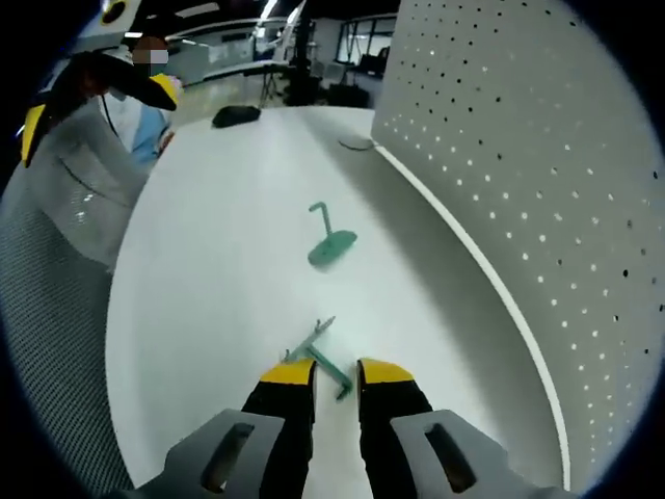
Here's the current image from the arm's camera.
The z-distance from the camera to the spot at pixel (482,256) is 20.0 cm.
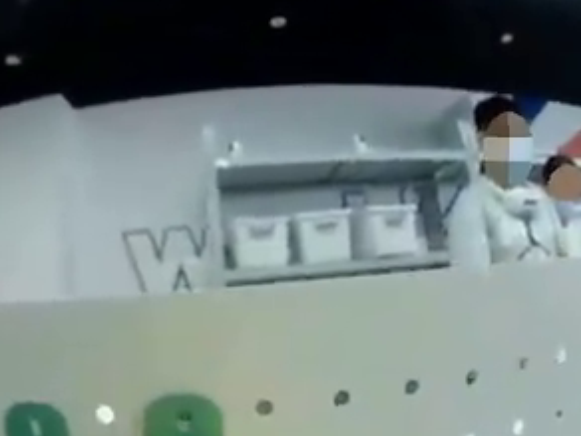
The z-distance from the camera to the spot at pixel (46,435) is 11.0 cm.
